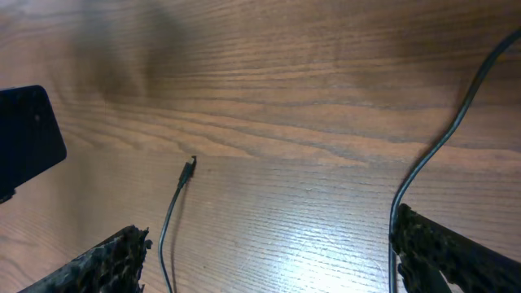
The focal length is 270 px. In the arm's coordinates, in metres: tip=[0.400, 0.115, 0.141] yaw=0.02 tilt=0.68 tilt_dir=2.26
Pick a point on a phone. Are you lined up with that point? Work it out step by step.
Phone: pixel (33, 150)
Going straight down, the gripper lands at: (336, 199)
Offset right in the picture ≈ -0.223 m
Offset up in the picture ≈ 0.040 m
Picture right, in the arm's axes = (cos(yaw), sin(yaw)) = (cos(0.02), sin(0.02)) = (1.000, 0.020)
Picture up, in the arm's axes = (-sin(yaw), cos(yaw)) = (-0.020, 1.000)
Move = offset right × picture right + offset up × picture up = -0.223 × (1.000, 0.020) + 0.040 × (-0.020, 1.000) = (-0.224, 0.036) m
Goal = tip + move = (0.400, 0.115) + (-0.224, 0.036) = (0.176, 0.151) m
Length of the move = √((-0.224)² + 0.036²) = 0.227 m
Lined up (within 0.02 m)? 0.227 ≥ 0.02, so no
